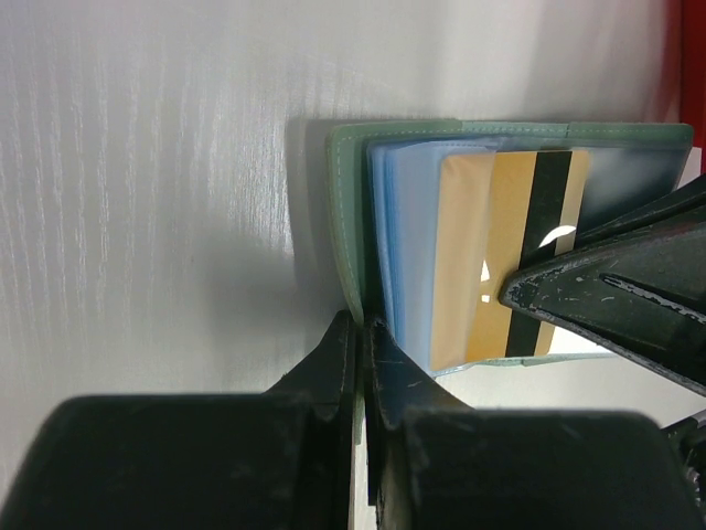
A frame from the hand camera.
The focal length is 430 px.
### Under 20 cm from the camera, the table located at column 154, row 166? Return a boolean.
true

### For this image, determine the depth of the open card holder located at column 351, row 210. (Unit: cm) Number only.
13

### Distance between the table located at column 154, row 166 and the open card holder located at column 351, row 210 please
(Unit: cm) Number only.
5

